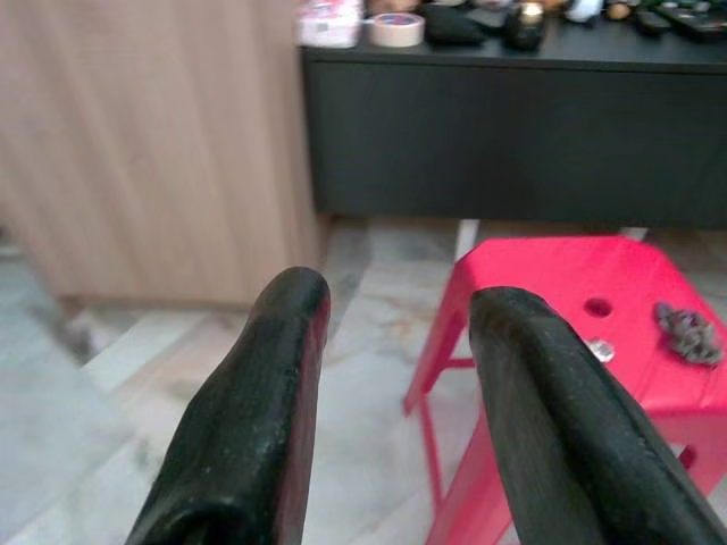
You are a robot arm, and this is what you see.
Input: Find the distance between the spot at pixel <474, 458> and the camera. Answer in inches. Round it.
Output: around 20 in
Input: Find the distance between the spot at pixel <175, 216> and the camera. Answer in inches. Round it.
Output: around 32 in
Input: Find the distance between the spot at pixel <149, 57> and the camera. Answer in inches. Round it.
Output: around 25 in
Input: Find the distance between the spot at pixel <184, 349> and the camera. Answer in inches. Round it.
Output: around 38 in
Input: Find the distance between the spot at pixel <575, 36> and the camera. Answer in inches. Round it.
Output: around 35 in
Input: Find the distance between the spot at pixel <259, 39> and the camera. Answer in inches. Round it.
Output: around 24 in
